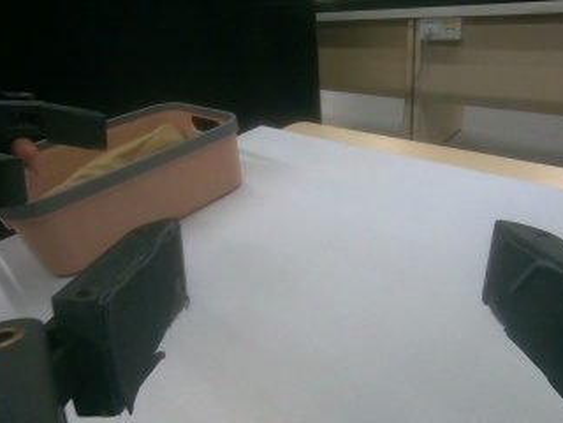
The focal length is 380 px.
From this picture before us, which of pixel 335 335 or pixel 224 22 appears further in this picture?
pixel 224 22

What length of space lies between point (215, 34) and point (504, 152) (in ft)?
5.144

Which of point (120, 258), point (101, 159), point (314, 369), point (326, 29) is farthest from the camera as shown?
point (326, 29)

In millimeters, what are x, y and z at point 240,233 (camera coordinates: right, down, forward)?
(-44, 24, 414)

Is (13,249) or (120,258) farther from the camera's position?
(13,249)

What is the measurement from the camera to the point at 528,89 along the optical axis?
1.440m

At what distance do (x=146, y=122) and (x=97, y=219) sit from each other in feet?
0.797

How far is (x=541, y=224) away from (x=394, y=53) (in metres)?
1.593

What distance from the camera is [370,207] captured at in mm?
423

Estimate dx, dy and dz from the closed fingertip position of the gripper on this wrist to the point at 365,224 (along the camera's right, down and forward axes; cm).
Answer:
(7.3, 0.7, 28.4)

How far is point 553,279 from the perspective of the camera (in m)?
0.071

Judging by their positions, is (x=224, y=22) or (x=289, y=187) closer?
(x=289, y=187)

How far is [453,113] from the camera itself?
2093 millimetres

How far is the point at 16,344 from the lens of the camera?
6.0 cm

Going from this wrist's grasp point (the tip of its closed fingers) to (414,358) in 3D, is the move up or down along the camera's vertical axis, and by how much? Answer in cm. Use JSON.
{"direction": "down", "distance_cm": 9.2}

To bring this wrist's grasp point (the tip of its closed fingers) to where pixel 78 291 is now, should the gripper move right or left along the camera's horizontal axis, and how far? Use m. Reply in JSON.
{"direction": "left", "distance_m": 0.048}

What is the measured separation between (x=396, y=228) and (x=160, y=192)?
0.254 metres

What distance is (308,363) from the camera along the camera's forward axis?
262 mm

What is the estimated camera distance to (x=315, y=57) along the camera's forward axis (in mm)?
1458

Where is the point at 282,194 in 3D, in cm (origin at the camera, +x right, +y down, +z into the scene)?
(0.2, -2.1, 47.4)

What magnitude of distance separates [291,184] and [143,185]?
0.181 metres

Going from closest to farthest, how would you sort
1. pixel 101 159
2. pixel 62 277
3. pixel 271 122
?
1. pixel 62 277
2. pixel 101 159
3. pixel 271 122

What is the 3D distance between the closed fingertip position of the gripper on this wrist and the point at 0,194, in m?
0.143

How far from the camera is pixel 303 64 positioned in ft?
4.739

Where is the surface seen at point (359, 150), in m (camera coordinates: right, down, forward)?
(0.115, -0.089, 0.556)

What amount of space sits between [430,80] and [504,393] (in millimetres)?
1722

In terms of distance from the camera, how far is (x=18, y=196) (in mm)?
170
